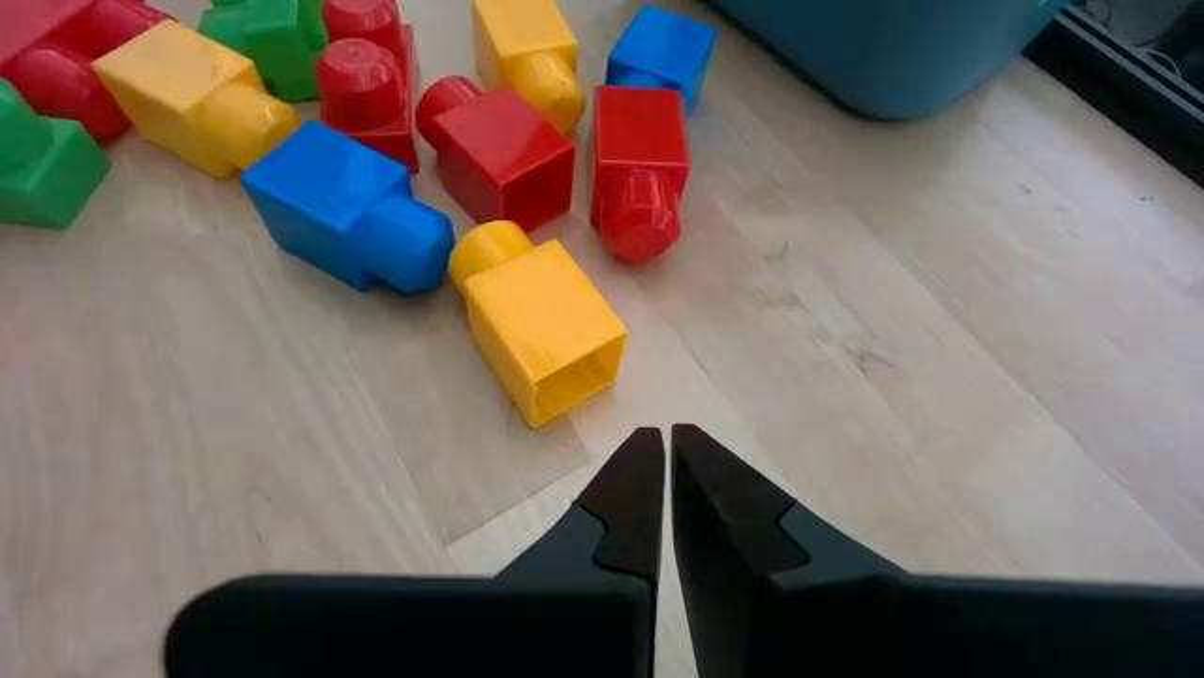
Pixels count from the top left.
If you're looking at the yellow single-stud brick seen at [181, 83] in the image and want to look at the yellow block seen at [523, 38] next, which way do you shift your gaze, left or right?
right
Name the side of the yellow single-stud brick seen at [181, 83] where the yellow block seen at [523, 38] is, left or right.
right
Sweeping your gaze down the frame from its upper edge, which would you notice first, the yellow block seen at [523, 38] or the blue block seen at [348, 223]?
the yellow block
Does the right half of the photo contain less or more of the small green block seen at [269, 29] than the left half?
less
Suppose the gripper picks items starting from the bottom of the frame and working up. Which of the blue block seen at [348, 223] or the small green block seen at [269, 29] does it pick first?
the blue block
